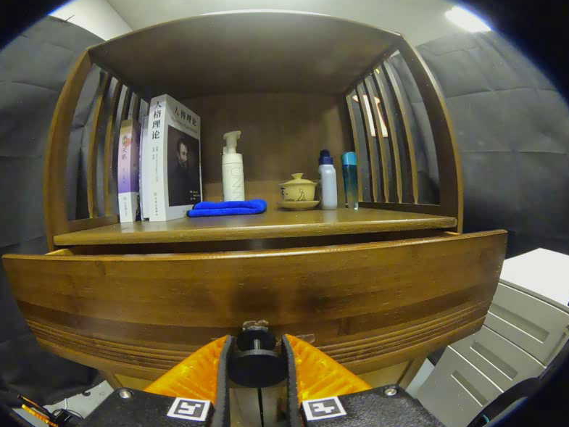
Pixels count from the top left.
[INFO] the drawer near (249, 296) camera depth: 145 mm
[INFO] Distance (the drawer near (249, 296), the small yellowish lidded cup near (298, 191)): 340 mm
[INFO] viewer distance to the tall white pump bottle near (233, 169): 463 mm
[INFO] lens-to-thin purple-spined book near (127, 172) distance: 370 mm
